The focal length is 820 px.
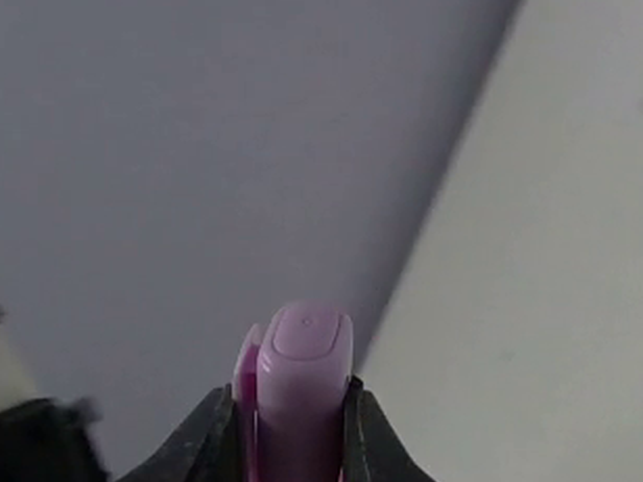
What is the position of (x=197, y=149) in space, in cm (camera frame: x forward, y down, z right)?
(80.1, -8.7, -12.0)

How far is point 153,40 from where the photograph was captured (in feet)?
2.534

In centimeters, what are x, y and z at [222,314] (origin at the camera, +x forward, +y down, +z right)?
(83.6, 7.5, -10.1)

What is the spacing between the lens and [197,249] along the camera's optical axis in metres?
0.817

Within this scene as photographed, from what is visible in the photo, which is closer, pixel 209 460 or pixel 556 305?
pixel 209 460

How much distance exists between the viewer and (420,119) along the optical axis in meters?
0.872

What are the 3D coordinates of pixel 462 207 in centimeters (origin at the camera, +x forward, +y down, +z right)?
(79.5, -3.1, 13.5)

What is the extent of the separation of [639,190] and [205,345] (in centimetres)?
45.1

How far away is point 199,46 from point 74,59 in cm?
11.5

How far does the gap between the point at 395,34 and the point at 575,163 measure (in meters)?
0.271

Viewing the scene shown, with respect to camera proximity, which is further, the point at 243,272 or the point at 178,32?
the point at 243,272

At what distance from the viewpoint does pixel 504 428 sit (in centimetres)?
61.8

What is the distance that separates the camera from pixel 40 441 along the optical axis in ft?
0.928

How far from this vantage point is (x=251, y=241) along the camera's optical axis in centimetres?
83.4

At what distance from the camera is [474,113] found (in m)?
0.840

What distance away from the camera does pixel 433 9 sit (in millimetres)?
859

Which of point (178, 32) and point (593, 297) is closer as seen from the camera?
point (593, 297)

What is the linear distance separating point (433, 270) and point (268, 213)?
17.5 centimetres

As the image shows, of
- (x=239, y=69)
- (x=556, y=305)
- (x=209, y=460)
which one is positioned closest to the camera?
(x=209, y=460)

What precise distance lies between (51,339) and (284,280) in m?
0.238

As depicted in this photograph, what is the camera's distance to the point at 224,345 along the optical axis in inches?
33.22

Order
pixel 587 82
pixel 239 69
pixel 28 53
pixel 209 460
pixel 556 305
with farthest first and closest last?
1. pixel 239 69
2. pixel 28 53
3. pixel 587 82
4. pixel 556 305
5. pixel 209 460

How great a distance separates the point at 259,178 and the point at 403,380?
24.5 centimetres
